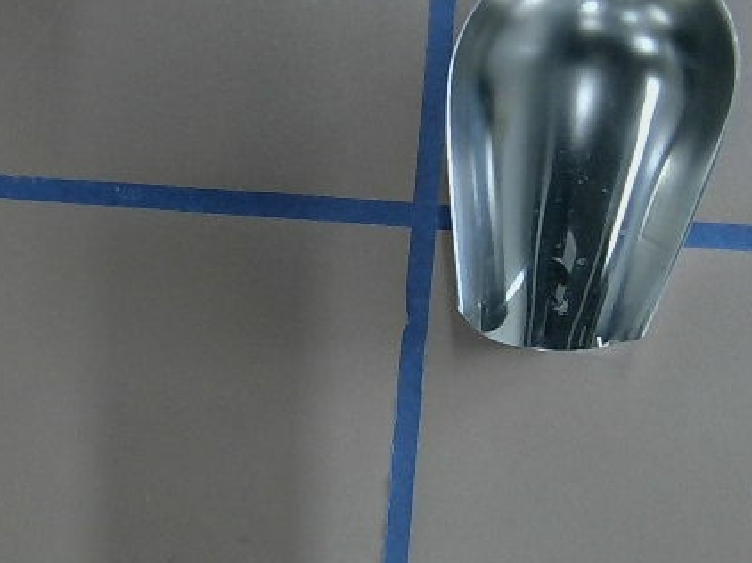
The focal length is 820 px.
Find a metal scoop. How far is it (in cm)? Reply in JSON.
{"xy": [590, 139], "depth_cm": 29.5}
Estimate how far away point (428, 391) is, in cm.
33.3
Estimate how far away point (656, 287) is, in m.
0.298
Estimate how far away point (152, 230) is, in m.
0.340
